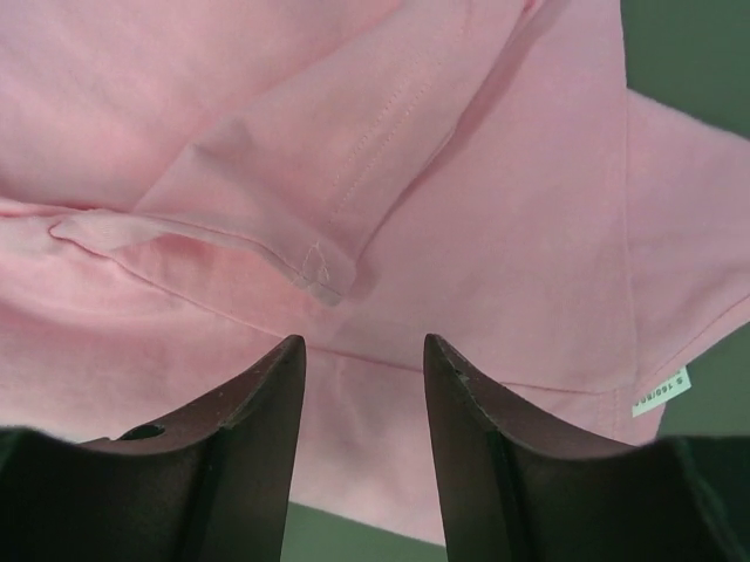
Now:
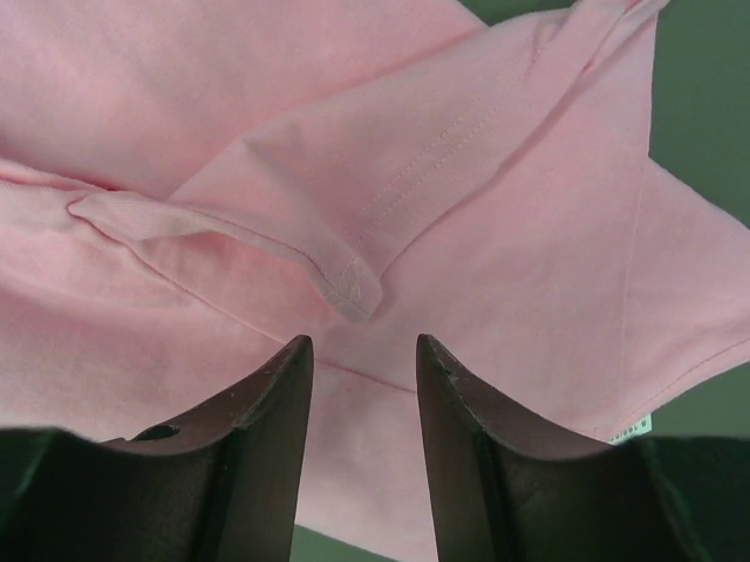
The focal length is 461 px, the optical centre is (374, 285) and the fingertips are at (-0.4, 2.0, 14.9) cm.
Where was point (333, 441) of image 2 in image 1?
[332, 424]
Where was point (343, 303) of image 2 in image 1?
[313, 287]
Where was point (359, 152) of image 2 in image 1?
[311, 138]
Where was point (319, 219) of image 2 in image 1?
[276, 208]
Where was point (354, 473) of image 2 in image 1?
[358, 454]
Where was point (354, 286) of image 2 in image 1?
[321, 269]
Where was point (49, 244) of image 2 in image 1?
[52, 267]
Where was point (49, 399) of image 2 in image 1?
[67, 405]
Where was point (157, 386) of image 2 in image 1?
[160, 385]
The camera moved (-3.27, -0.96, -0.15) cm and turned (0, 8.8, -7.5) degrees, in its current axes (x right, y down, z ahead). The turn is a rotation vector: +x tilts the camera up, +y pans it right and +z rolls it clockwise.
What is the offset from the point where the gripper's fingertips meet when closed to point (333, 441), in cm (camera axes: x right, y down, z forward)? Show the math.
Match in image 1: (332, 424)
Lens distortion: small
Corrected for the turn = (332, 424) rotated by (0, -8.8, 7.5) degrees = (241, 417)
Parallax in x = 241 - 333 = -92 px
Pixels from centre = 241 - 374 = -133 px
Depth = (focal length * move right - pixels from centre * move ahead) / parallax = (461 * (-3.27) - (-133) * (-0.15)) / (-92) = (-1507.47 - 19.95) / (-92) = -1527.42 / (-92) = 16.6 cm
Right of the camera = (x - centre x) * depth / focal length = (333 - 374) * 16.6 / 461 = -1.5 cm
Down from the camera = (y - centre y) * depth / focal length = (441 - 285) * 16.6 / 461 = 5.6 cm
From the fingertips = (right, down, depth) - fingertips = (-1.5, 5.6, 16.6) - (-0.4, 2.0, 14.9) = (-1.1, 3.6, 1.7) cm
Between the fingers? no
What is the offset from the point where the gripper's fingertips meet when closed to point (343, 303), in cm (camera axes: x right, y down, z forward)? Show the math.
Match in image 1: (313, 287)
Lens distortion: small
Corrected for the turn = (313, 287) rotated by (0, -8.8, 7.5) degrees = (239, 274)
Parallax in x = 239 - 343 = -104 px
Pixels from centre = 239 - 374 = -135 px
Depth = (focal length * move right - pixels from centre * move ahead) / parallax = (461 * (-3.27) - (-135) * (-0.15)) / (-104) = (-1507.47 - 20.25) / (-104) = -1527.72 / (-104) = 14.7 cm
Right of the camera = (x - centre x) * depth / focal length = (343 - 374) * 14.7 / 461 = -1.0 cm
Down from the camera = (y - centre y) * depth / focal length = (303 - 285) * 14.7 / 461 = 0.6 cm
From the fingertips = (right, down, depth) - fingertips = (-1.0, 0.6, 14.7) - (-0.4, 2.0, 14.9) = (-0.6, -1.4, -0.2) cm
Between the fingers? maybe
